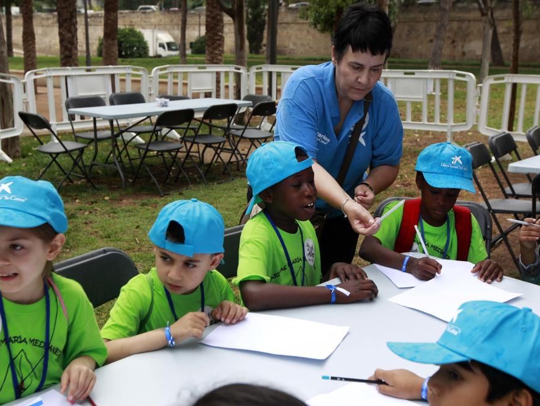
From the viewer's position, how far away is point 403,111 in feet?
47.8

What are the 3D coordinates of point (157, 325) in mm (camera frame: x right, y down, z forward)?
(-379, 412, 2067)

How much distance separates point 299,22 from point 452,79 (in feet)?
97.2

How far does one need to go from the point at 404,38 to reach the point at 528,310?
35.4m

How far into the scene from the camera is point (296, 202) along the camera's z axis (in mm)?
2388

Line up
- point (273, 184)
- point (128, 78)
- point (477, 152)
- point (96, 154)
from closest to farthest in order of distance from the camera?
point (273, 184), point (477, 152), point (96, 154), point (128, 78)

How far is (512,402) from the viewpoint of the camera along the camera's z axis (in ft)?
4.11

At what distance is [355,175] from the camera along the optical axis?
298 centimetres

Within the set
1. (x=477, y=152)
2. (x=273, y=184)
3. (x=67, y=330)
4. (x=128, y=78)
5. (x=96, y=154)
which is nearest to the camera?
(x=67, y=330)

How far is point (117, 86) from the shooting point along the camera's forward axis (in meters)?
10.6

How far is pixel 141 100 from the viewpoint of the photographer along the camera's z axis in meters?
9.19

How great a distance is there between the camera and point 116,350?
1.83 meters

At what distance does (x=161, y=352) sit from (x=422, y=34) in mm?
34778

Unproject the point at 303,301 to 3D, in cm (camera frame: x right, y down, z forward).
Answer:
(12, 35, 219)

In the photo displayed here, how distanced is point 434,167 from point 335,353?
125cm

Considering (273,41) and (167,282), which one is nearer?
(167,282)

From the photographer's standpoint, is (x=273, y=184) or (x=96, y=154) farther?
(x=96, y=154)

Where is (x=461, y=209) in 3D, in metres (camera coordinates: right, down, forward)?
(0.91, 0.03, 2.95)

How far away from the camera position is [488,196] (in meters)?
7.33

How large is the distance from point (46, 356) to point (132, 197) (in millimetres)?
5657

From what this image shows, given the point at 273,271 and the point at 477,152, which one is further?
the point at 477,152

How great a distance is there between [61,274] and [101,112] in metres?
5.48

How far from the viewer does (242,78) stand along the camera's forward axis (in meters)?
11.7
